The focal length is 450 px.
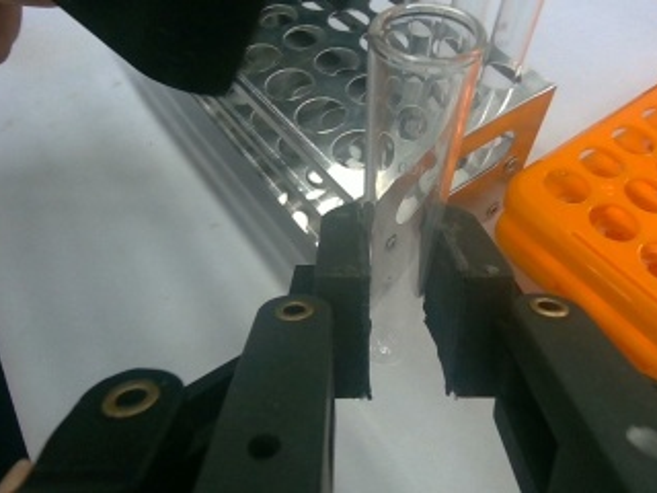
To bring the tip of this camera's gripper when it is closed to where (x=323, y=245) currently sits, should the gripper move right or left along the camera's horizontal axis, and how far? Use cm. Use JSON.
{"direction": "left", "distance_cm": 1.8}

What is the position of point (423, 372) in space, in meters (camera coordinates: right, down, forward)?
(0.040, 0.052, 0.181)

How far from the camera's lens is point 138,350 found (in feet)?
0.644

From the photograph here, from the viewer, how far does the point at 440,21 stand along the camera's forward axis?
68 mm

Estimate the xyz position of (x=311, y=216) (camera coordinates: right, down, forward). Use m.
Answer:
(-0.007, -0.012, 0.187)

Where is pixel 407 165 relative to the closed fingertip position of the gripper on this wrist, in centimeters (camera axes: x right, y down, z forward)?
(-0.5, -2.0, -4.0)

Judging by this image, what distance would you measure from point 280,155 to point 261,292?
0.211 ft

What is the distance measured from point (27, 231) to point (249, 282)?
0.398 ft

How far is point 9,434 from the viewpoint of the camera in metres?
0.200

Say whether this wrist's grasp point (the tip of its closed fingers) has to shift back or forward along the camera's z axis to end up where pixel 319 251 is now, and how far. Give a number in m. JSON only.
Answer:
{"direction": "back", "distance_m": 0.027}

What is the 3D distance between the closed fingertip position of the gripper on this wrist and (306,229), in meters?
0.098

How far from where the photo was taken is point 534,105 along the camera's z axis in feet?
0.559

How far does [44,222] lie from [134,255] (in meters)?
0.057

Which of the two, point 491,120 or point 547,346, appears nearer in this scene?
point 547,346

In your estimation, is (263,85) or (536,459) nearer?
(536,459)

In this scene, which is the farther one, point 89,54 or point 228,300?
point 89,54

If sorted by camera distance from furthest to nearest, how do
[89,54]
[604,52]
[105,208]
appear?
[89,54]
[604,52]
[105,208]

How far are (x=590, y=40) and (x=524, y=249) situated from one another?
0.227m

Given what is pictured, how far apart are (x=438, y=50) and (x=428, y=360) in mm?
141

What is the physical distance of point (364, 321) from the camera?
0.258 feet

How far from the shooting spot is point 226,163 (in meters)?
0.258

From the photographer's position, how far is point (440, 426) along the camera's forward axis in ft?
0.554

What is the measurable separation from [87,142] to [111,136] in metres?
0.014

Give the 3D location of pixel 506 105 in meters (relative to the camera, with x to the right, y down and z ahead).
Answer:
(0.067, -0.053, 0.164)

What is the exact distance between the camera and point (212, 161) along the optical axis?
260 millimetres

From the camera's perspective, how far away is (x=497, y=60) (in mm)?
173

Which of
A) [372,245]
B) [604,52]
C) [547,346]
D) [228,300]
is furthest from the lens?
[604,52]
